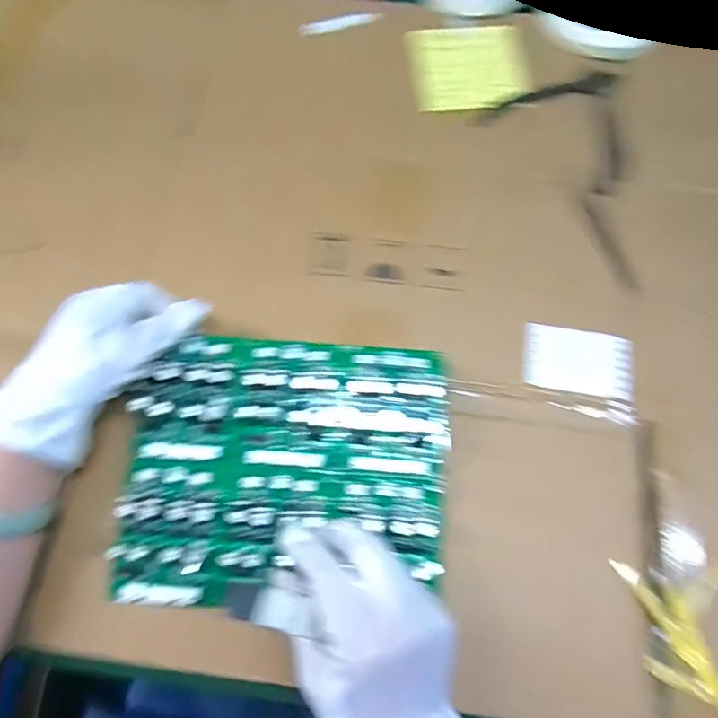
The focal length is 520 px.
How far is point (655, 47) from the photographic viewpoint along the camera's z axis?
503 millimetres

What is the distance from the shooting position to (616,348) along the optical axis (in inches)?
15.53

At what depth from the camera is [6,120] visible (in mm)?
450

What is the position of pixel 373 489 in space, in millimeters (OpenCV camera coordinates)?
(10, 87, 345)

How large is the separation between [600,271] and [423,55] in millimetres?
277

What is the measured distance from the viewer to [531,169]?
0.446 m

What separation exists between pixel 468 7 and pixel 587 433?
44.9 cm

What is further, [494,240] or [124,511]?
[494,240]

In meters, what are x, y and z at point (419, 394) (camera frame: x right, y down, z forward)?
(0.040, 0.024, 0.345)

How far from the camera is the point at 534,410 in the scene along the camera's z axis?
37.4 centimetres

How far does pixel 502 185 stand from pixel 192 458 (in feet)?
1.089

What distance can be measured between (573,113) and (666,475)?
329 millimetres

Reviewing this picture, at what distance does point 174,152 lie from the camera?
459 mm

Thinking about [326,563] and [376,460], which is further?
[376,460]

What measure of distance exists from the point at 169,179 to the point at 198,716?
0.443 m

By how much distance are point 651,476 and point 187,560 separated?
0.315m

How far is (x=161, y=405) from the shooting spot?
0.338m

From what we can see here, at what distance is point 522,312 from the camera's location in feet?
1.323

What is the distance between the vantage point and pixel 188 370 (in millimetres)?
342

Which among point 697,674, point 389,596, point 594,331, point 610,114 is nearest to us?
point 389,596

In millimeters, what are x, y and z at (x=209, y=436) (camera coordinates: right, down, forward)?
(-101, 52, 350)

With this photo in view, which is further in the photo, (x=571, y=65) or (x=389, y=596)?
(x=571, y=65)

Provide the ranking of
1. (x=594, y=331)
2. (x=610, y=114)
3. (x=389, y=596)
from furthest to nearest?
(x=610, y=114) → (x=594, y=331) → (x=389, y=596)
